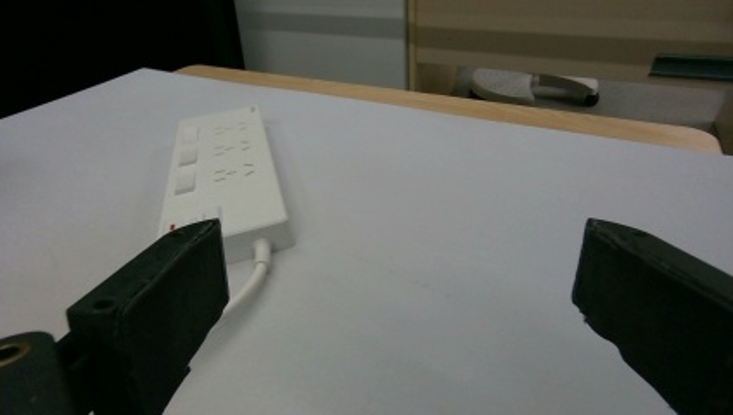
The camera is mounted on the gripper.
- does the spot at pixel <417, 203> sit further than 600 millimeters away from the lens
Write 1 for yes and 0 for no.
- 0
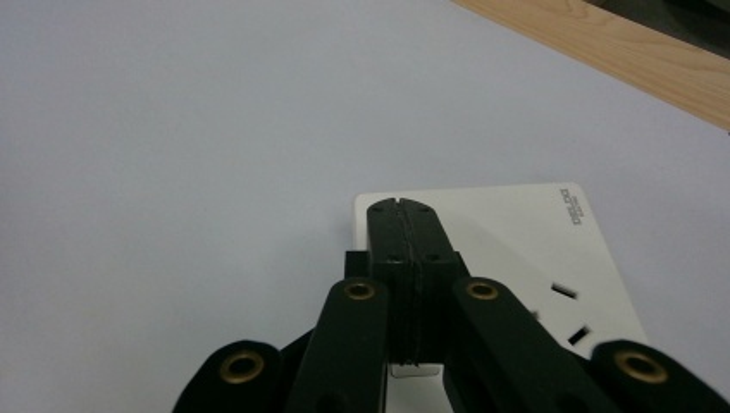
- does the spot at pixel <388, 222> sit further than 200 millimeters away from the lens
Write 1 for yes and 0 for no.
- 0
